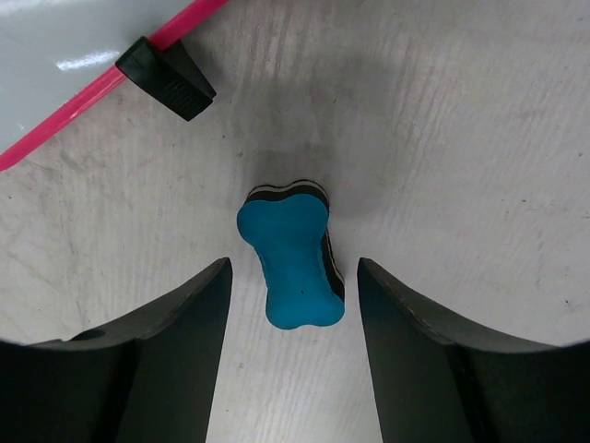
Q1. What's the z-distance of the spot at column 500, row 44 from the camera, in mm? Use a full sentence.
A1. The z-distance from the camera to the spot at column 500, row 44 is 133mm.

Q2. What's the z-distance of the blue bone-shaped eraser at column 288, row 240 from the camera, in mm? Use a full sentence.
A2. The z-distance from the camera to the blue bone-shaped eraser at column 288, row 240 is 157mm.

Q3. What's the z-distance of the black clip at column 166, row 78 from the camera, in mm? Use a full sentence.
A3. The z-distance from the camera to the black clip at column 166, row 78 is 117mm.

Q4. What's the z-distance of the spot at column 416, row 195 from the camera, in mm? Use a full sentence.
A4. The z-distance from the camera to the spot at column 416, row 195 is 163mm.

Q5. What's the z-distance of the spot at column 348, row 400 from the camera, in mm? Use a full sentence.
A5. The z-distance from the camera to the spot at column 348, row 400 is 232mm.

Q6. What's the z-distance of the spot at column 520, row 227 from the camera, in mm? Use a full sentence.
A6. The z-distance from the camera to the spot at column 520, row 227 is 165mm.

